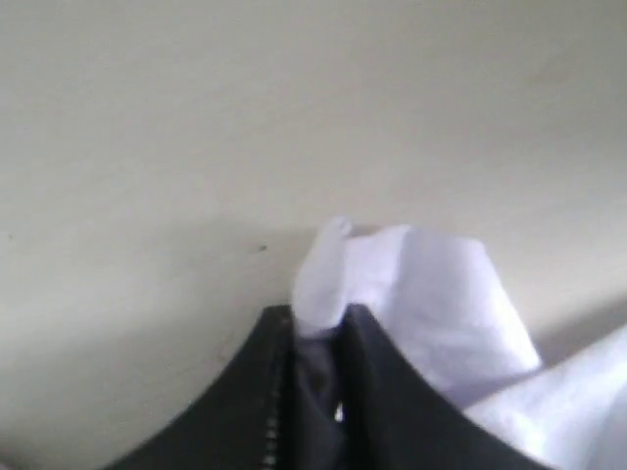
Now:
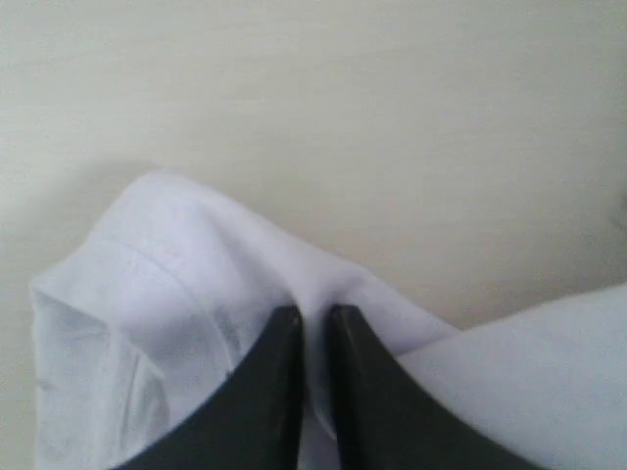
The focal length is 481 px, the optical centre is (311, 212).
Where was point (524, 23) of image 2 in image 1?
[102, 174]
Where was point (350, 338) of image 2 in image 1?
on the gripper
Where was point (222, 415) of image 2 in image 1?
on the gripper
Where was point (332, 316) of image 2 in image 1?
on the gripper
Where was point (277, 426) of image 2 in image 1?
on the gripper
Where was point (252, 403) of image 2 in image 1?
on the gripper
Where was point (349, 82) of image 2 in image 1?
out of view
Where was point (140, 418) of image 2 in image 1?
out of view
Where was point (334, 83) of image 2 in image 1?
out of view
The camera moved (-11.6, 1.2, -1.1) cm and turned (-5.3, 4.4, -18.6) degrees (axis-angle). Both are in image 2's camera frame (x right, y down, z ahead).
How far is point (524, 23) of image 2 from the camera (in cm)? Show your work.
Same point in image 1: (102, 174)
Lens distortion: small
Corrected for the turn = (102, 174) rotated by (5.3, -4.4, 18.6) degrees = (85, 52)
Parallax in x = 85 - 524 = -439 px
Pixels from centre = 85 - 311 = -226 px
Depth = (focal length × move right - pixels from centre × move ahead) / parallax = (481 × (-11.6) - (-226) × (-1.1)) / (-439) = (-5579.6 - 248.6) / (-439) = -5828.2 / (-439) = 13.3 cm
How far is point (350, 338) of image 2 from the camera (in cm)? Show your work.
Same point in image 1: it moves with the camera, so can't triangulate
Depth ≈ 9.7 cm
